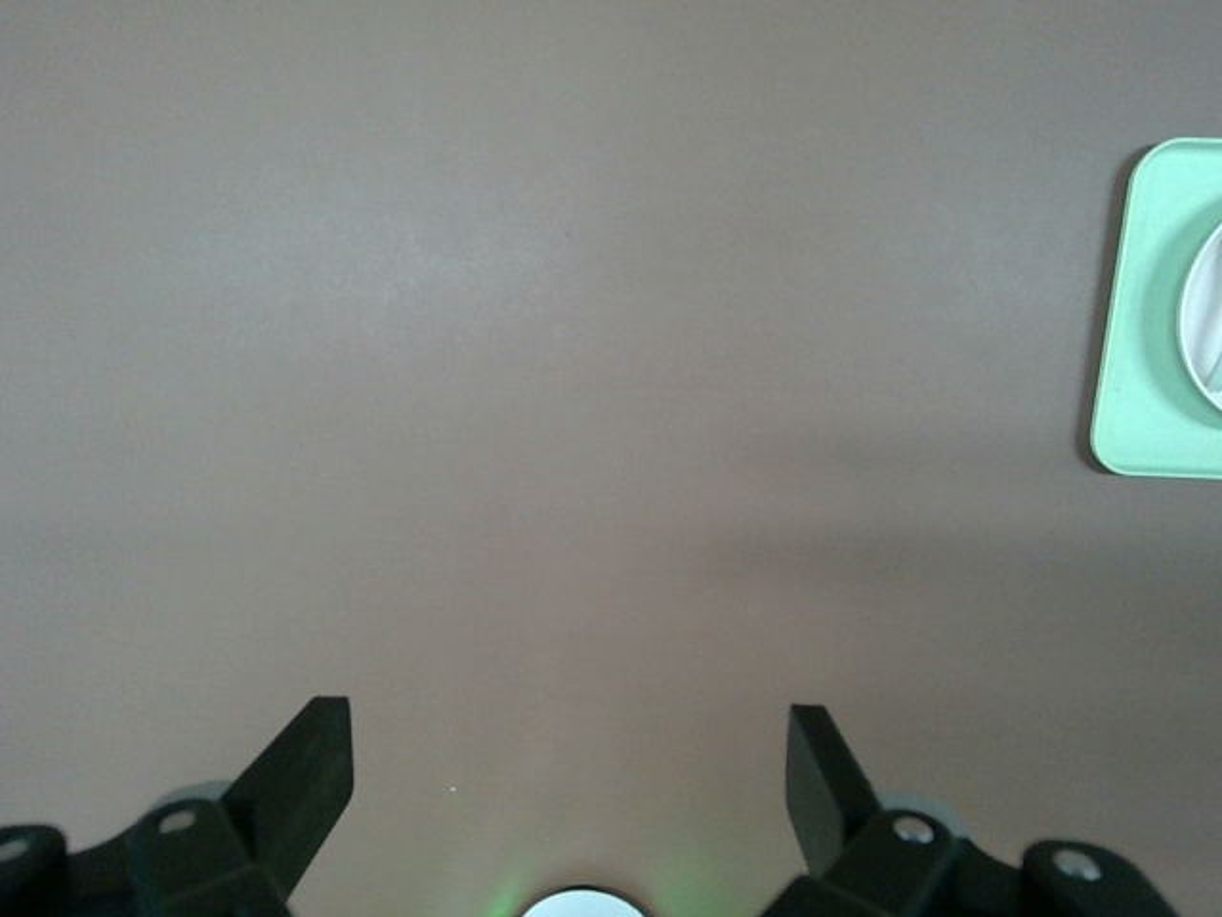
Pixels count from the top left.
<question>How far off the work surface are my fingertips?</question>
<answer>The tips are 18.5 inches up.</answer>
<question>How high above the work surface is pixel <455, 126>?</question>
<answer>Its height is 0.0 inches.</answer>
